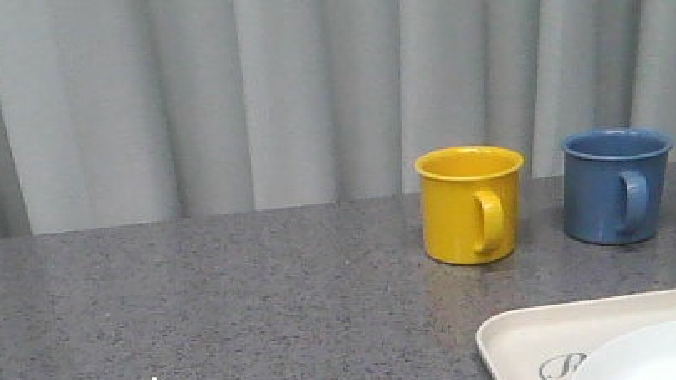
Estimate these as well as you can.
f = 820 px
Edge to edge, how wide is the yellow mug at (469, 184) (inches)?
2.6 in wide.

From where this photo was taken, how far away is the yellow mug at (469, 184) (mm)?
Its depth is about 551 mm.

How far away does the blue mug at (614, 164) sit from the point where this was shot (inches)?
Close to 22.2 in.

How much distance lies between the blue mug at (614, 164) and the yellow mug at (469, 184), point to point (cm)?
About 10.3 cm.

